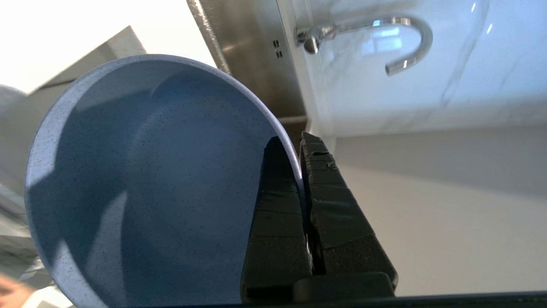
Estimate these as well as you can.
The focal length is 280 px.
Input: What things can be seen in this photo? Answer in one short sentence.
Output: A blue-grey round dish, a black gripper, a shiny metal faucet and part of a metal sink are in view.
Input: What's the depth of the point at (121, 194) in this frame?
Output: Close to 5.3 inches.
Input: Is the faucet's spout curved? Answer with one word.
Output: Yes
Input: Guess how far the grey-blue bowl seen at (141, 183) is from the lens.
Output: It's roughly 5.4 inches from the lens.
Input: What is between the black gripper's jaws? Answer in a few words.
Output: the rim of a round dish
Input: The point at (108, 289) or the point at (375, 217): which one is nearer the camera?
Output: The point at (108, 289), it seems.
